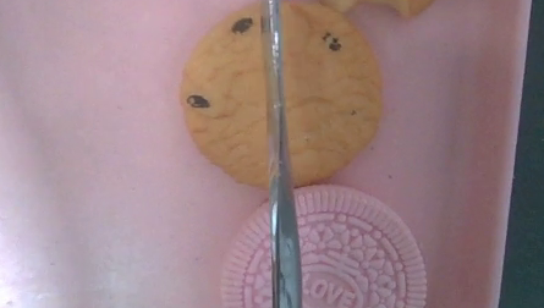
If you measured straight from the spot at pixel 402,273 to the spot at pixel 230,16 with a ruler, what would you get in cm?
7 cm
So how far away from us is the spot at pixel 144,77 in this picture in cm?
12 cm
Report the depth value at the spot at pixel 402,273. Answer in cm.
12 cm
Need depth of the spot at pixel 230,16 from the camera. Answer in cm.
11 cm
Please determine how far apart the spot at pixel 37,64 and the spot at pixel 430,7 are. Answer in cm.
9 cm
